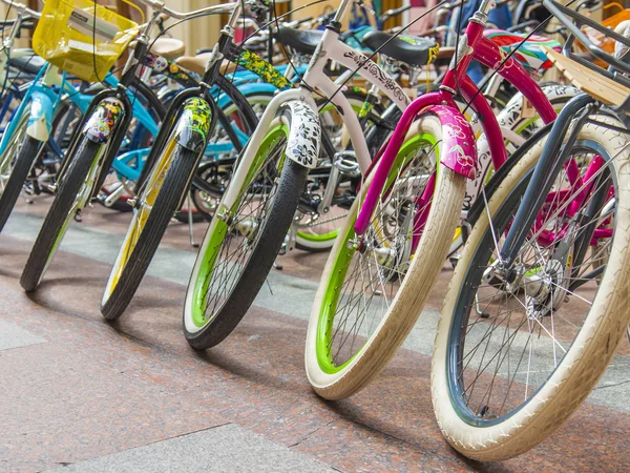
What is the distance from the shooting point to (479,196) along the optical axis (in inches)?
87.6

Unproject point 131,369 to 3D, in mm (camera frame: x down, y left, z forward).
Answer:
(402, 554, 2609)

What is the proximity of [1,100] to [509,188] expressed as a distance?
4.11m

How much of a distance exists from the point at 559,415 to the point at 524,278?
481mm

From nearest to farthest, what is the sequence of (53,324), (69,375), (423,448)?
(423,448) < (69,375) < (53,324)

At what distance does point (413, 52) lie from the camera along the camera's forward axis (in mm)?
3818

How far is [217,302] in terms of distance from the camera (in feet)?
9.62

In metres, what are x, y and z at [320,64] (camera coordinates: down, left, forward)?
(-0.62, -0.02, 3.10)

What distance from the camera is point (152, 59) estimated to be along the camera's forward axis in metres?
4.26

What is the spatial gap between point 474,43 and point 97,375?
1445 millimetres

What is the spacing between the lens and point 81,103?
5402 millimetres

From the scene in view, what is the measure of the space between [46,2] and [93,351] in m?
1.67

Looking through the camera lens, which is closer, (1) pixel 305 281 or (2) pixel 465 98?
(2) pixel 465 98

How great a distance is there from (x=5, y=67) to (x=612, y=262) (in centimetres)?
453

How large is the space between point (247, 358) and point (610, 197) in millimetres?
1273

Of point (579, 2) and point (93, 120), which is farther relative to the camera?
point (93, 120)

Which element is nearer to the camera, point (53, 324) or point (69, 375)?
point (69, 375)

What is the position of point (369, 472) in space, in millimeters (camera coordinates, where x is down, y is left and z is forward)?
(527, -121, 1931)

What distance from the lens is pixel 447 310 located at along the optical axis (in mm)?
2184

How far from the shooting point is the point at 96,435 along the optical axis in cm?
207

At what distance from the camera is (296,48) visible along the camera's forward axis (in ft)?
13.3

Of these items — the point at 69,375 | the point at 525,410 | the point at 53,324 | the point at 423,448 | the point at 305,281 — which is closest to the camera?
the point at 525,410

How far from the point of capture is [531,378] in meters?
2.66
